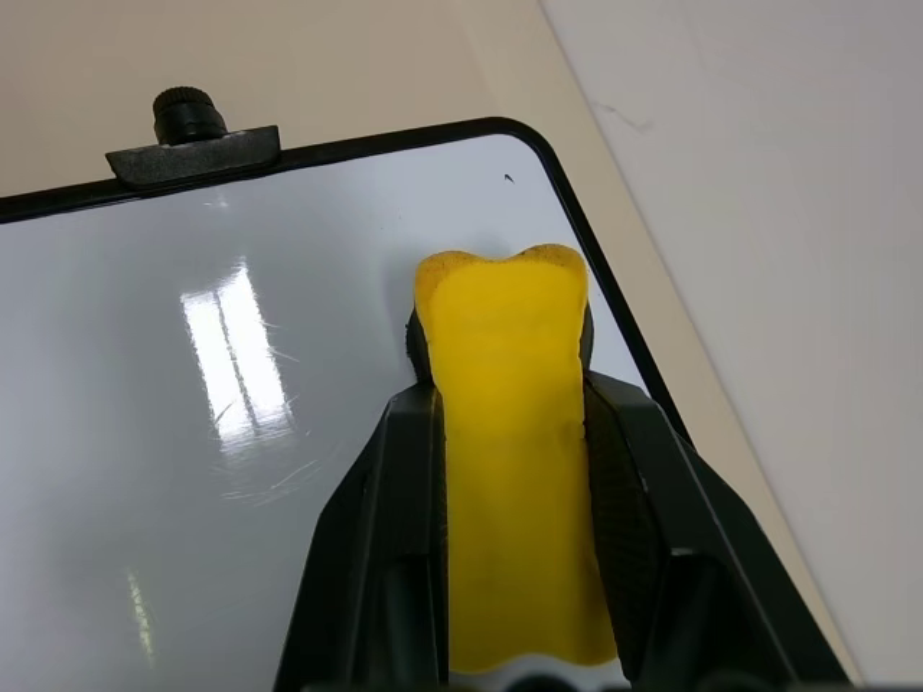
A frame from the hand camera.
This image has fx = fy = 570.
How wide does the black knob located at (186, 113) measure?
Roughly 0.011 m.
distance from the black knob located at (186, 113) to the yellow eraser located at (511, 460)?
Roughly 0.085 m.
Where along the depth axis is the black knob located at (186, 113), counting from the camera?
Roughly 0.103 m.
